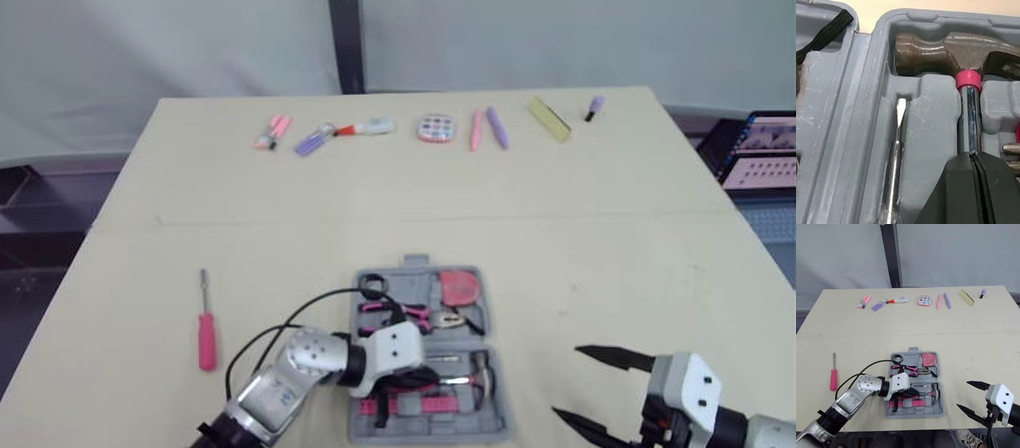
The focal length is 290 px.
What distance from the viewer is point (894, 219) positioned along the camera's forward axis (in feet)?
0.29

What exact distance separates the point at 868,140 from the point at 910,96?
0.03m

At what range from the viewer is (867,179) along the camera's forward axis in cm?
9.7

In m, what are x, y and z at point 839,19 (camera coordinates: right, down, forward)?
(-0.031, -0.042, 0.140)

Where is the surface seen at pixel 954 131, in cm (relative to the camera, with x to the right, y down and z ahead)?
(1.8, 0.7, 10.6)

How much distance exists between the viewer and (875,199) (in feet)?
0.30

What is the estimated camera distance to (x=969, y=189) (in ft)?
0.23

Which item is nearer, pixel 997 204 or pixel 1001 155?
pixel 997 204

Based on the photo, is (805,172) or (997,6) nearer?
(805,172)

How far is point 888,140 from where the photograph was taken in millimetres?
106

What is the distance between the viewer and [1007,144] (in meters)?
0.10

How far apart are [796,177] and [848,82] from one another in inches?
1.59

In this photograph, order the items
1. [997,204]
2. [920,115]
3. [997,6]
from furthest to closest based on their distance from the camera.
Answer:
1. [997,6]
2. [920,115]
3. [997,204]

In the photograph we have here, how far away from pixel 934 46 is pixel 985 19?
1.19 inches

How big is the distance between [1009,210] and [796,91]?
96mm

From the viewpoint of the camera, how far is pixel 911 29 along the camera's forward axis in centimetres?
13.6

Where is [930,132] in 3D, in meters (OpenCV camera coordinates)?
(0.008, 0.008, 0.105)

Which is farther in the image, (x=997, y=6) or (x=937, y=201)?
(x=997, y=6)

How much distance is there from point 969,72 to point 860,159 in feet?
0.19

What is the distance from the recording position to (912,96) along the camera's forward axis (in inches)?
4.63

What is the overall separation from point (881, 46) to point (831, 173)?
6.0 centimetres

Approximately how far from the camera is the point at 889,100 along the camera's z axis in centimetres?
11.5

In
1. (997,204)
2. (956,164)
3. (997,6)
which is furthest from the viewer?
(997,6)
